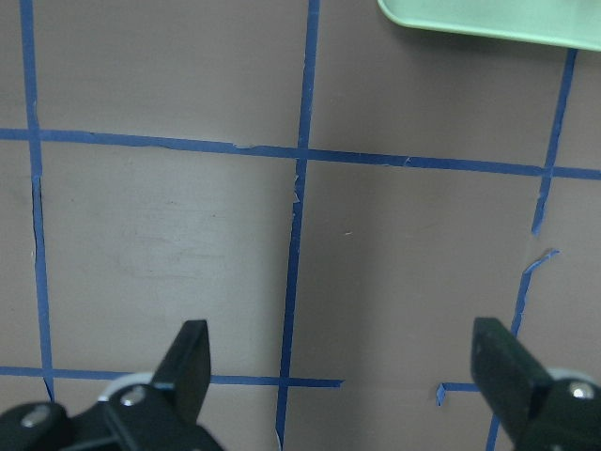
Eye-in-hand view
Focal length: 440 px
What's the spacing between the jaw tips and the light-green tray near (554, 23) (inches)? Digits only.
15.0
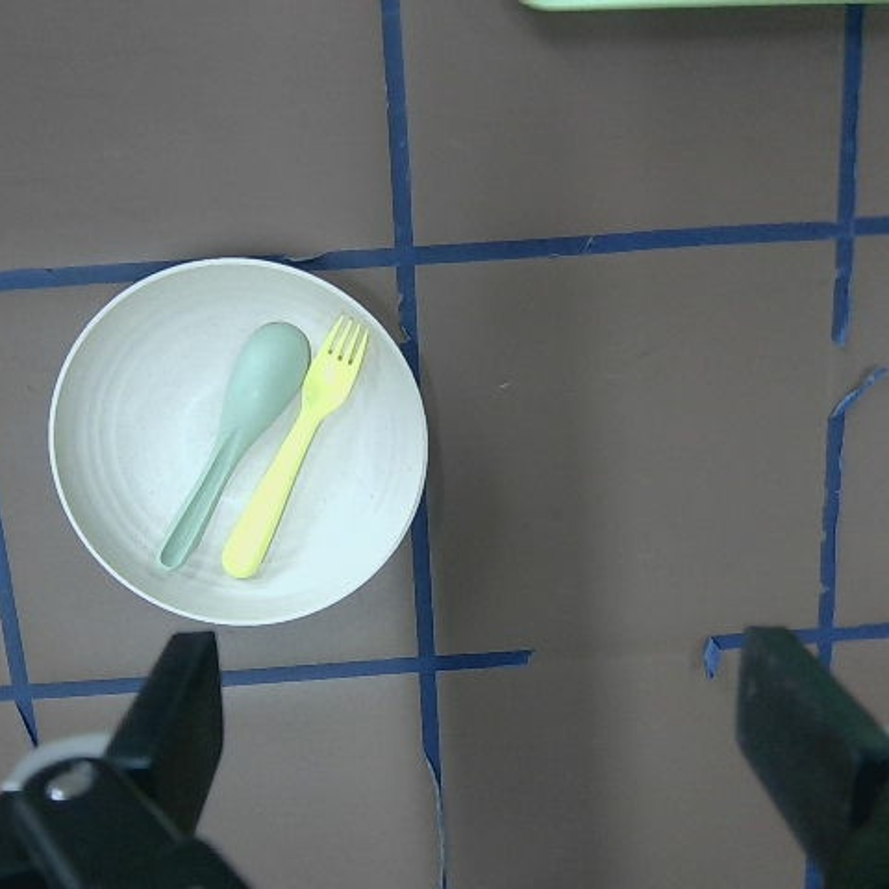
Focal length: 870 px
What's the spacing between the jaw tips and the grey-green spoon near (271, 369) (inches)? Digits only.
12.9
